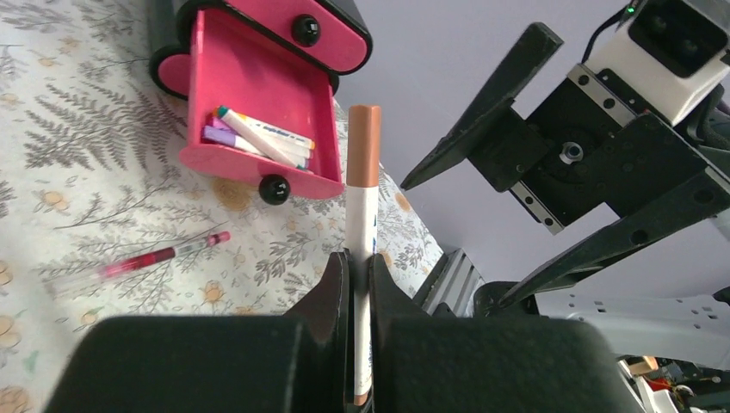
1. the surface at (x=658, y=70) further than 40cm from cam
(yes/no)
no
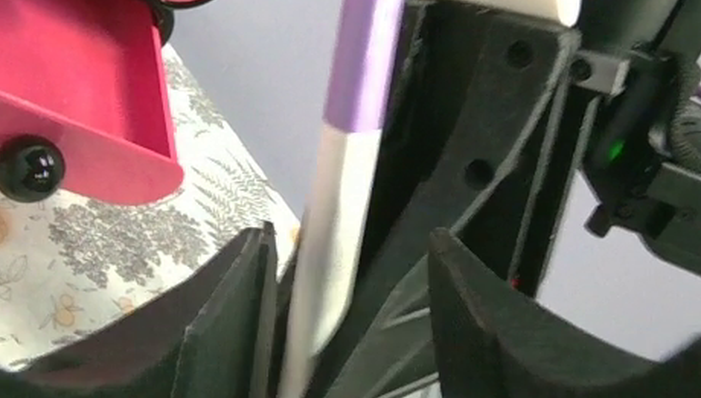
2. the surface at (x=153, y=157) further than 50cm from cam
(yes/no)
no
